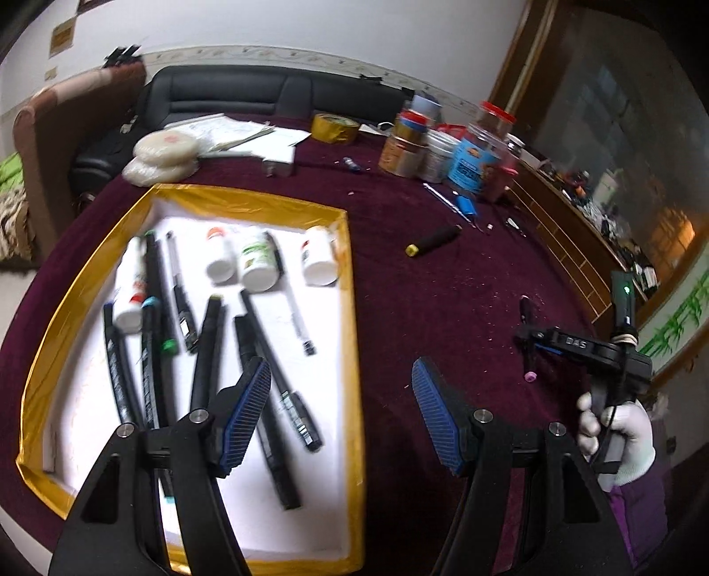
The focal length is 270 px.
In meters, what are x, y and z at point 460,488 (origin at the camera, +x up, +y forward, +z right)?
(-0.156, 0.159, 0.094)

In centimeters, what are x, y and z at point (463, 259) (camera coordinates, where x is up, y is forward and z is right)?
(4.7, 37.1, 17.9)

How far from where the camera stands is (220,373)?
6.95 inches

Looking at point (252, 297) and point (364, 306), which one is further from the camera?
point (364, 306)

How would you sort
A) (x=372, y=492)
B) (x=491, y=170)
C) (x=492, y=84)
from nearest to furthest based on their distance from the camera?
(x=372, y=492)
(x=491, y=170)
(x=492, y=84)

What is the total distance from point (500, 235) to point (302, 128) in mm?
521

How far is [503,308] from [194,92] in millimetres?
1624

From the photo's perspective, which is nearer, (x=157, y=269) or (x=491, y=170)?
(x=157, y=269)

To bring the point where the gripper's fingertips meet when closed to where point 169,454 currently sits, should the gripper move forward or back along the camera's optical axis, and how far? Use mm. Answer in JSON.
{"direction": "back", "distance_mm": 72}

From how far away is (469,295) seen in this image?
319 millimetres

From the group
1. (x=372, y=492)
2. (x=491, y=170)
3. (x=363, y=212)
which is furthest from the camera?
(x=491, y=170)

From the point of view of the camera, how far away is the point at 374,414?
19.1 centimetres

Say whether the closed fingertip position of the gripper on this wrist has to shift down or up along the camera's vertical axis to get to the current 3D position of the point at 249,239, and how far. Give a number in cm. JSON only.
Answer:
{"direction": "up", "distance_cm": 8.1}

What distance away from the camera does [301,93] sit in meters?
1.153

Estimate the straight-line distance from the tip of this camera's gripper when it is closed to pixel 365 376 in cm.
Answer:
8.9

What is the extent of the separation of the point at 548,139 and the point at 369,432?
1.745m

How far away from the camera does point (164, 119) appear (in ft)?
3.349

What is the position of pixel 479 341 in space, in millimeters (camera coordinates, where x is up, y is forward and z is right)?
(-55, 271, 152)

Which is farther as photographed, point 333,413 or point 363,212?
point 363,212

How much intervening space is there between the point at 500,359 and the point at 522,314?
0.105m

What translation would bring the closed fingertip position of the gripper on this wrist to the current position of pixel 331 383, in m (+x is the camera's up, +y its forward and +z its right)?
(-0.034, 0.066, -0.007)

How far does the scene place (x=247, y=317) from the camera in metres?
0.207

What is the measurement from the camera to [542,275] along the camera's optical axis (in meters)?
0.432

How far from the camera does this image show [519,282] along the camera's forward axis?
38.2 centimetres

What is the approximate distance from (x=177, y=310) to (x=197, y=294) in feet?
0.082

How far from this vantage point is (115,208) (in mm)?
252

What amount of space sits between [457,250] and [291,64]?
1583 millimetres
